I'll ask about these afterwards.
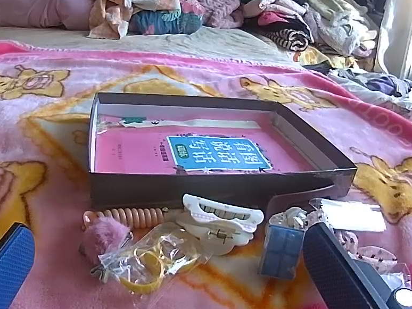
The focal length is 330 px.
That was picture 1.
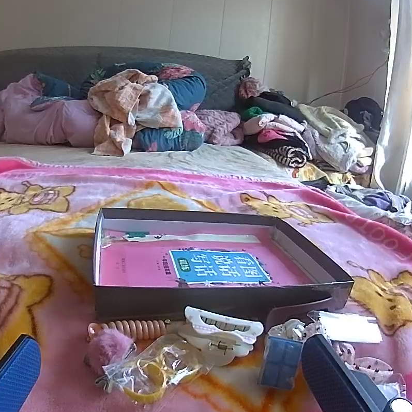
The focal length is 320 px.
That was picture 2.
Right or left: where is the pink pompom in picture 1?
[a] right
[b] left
[b]

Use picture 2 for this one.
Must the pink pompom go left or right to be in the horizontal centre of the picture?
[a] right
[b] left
[a]

